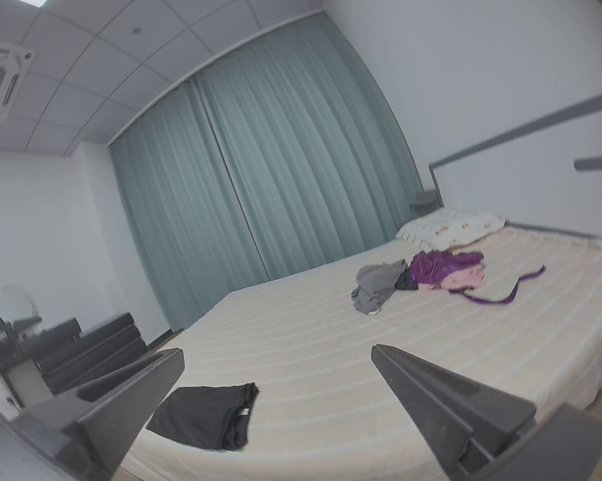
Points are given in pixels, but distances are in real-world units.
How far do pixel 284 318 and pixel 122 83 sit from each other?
273.1 cm

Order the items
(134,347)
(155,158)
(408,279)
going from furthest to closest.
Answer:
1. (155,158)
2. (134,347)
3. (408,279)

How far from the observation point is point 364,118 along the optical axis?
1.762m

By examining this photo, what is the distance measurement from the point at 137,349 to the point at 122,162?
8.035 ft

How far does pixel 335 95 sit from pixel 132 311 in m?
3.229

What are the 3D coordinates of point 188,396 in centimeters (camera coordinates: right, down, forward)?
(-32.5, 47.4, 46.6)

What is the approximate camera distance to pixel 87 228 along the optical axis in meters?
1.767

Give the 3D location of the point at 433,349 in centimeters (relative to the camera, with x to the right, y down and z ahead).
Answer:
(33.1, 25.9, 43.0)

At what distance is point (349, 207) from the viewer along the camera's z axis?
1892 millimetres

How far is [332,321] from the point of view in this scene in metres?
0.749

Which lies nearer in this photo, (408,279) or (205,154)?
(408,279)

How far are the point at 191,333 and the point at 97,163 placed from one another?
270.0cm

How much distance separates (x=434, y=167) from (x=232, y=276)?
6.911 ft

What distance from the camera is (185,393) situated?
482mm

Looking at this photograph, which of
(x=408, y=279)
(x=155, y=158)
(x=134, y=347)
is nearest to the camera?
(x=408, y=279)

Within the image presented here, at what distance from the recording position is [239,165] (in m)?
1.933

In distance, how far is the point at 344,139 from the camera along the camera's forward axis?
1.808 meters

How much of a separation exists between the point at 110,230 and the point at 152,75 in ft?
6.184

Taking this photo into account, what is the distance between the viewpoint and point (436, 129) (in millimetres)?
1213

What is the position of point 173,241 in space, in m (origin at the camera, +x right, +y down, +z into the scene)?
(-1.478, -0.002, 2.134)

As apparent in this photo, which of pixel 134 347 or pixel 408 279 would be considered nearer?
pixel 408 279

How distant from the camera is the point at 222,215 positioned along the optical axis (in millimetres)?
2014
